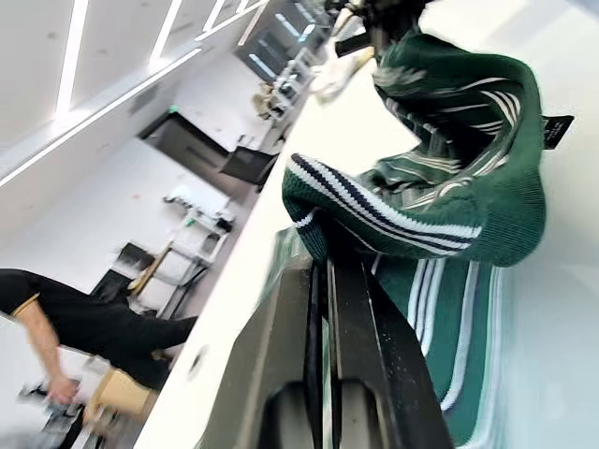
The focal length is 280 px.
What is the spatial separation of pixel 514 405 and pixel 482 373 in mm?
17

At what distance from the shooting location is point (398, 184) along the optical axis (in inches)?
10.20

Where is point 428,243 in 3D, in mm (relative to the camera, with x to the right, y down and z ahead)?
(33, 1, 81)

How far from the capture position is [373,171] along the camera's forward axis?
0.969ft

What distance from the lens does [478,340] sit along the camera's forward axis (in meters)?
0.147

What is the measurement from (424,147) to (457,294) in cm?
13.3

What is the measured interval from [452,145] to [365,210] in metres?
0.171

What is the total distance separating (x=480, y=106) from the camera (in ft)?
0.551

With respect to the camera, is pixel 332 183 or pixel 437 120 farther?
pixel 437 120

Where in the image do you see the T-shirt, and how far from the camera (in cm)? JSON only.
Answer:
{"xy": [421, 224], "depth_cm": 7.7}

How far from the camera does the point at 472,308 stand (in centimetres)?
15.6

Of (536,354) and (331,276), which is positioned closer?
(331,276)

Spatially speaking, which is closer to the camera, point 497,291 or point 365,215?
point 365,215

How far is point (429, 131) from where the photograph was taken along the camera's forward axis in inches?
8.37

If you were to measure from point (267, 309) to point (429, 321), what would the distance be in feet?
0.422

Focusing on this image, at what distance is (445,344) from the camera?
15.3 cm

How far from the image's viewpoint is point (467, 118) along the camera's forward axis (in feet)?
0.592

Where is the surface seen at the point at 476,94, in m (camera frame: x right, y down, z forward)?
(0.095, -0.084, 0.164)
